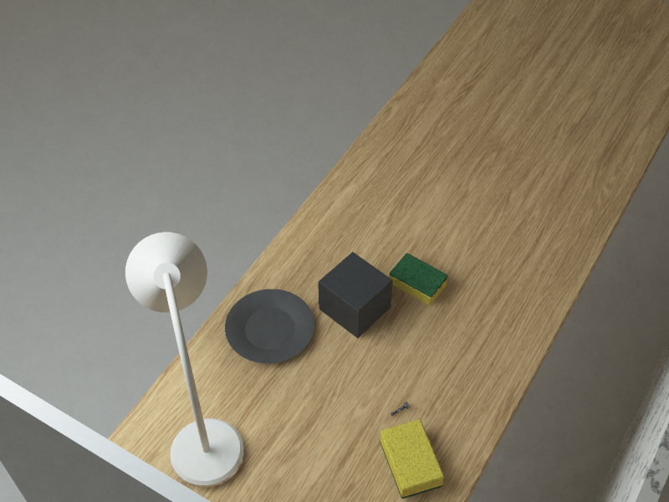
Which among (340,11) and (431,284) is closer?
(431,284)

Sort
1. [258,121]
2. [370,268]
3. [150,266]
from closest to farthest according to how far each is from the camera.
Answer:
[150,266] < [370,268] < [258,121]

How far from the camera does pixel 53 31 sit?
3491 mm

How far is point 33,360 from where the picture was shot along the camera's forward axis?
2595mm

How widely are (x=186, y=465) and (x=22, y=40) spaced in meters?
2.481

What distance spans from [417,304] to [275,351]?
271mm

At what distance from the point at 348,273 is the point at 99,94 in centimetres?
196.9

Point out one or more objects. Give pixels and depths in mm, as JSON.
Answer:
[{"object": "plate", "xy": [269, 325], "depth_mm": 1628}, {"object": "sponge", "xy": [411, 458], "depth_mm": 1435}]

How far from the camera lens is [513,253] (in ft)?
5.679

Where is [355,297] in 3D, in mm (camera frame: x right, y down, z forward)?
(36, 79, 1567)

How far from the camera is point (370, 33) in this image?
11.407 feet

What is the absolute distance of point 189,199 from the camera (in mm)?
2965

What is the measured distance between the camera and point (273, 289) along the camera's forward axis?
166.3 cm

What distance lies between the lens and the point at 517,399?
1.540 m

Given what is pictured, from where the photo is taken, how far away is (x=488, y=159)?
1.882 m

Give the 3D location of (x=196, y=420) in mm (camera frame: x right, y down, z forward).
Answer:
(-207, 254, 1392)

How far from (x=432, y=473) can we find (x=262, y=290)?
459 mm

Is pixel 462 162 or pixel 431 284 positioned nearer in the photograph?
pixel 431 284
